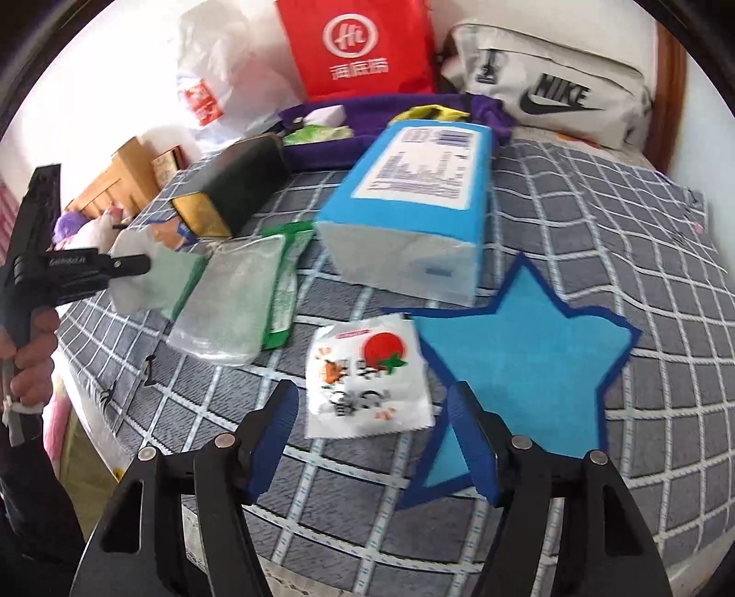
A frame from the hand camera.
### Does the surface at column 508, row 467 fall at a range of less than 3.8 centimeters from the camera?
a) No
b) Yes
a) No

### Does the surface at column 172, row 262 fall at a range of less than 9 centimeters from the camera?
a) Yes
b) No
b) No

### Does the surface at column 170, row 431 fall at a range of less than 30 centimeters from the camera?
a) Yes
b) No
a) Yes

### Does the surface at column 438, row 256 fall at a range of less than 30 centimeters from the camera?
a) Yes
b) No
a) Yes

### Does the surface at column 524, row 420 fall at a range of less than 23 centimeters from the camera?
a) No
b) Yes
b) Yes

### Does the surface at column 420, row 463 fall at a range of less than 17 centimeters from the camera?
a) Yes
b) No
a) Yes

